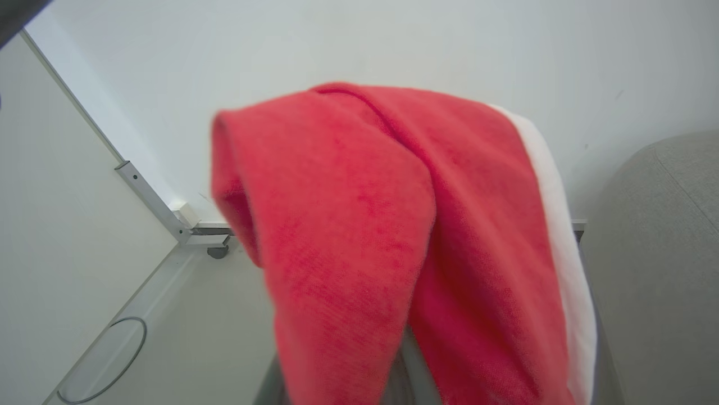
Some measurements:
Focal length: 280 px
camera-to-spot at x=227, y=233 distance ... 97.7 centimeters
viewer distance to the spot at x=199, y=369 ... 66.0 centimeters
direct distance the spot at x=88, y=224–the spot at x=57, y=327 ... 26.4 centimeters
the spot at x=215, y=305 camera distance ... 79.8 centimeters
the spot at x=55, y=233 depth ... 64.0 centimeters
